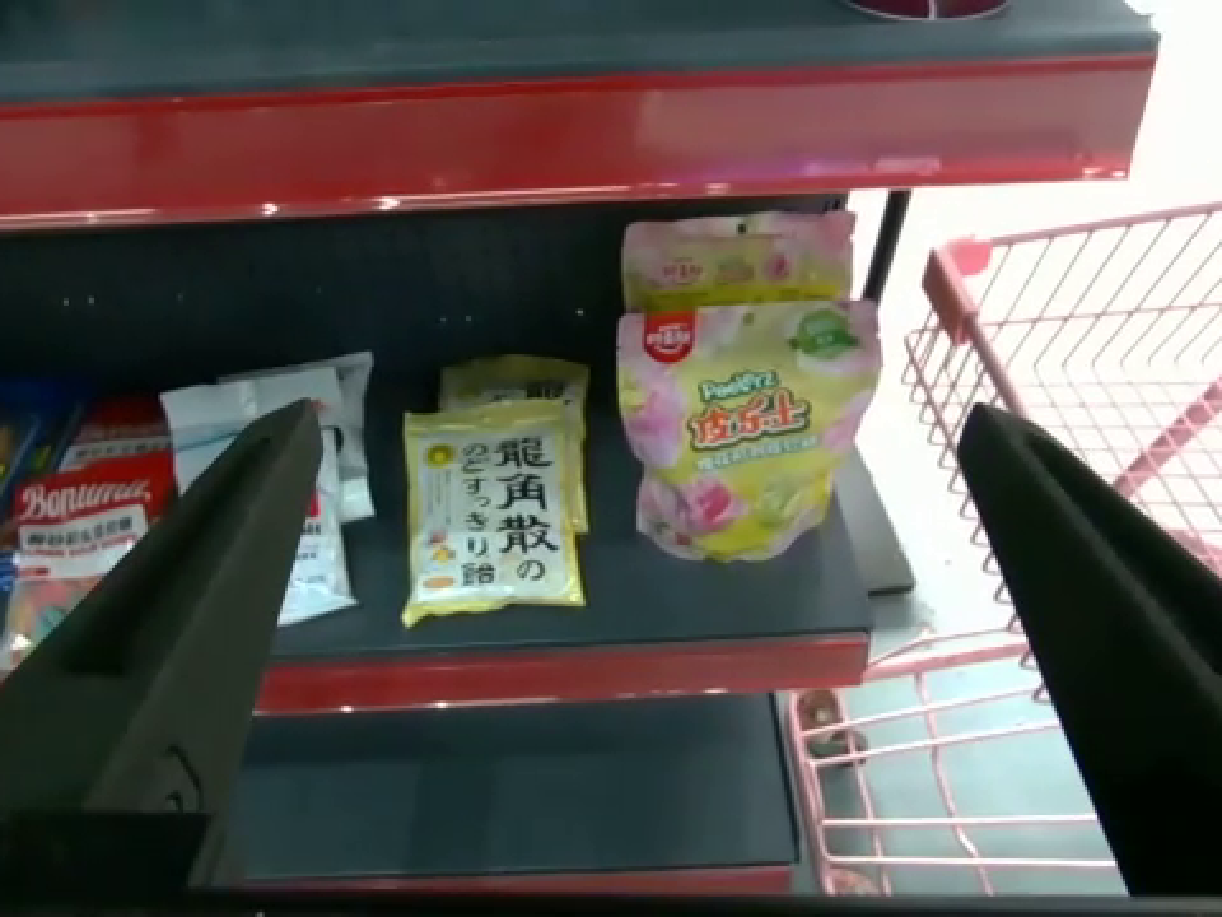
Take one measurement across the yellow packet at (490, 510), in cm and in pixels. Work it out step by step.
True span ≈ 12.1 cm
Opposite edges: (409, 518), (564, 504)
Span in pixels = √((564 - 409)² + (518 - 504)²) = 156 px
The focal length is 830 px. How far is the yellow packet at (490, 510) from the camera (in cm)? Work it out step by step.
Depth = focal length × true span / span in pixels = 830 × 12.1 / 156 = 64.4 cm
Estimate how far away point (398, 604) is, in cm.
62.4
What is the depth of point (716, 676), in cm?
61.4
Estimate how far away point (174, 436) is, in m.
0.677
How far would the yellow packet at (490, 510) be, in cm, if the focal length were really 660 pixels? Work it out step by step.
Depth = focal length × true span / span in pixels = 660 × 12.1 / 156 = 51.2 cm
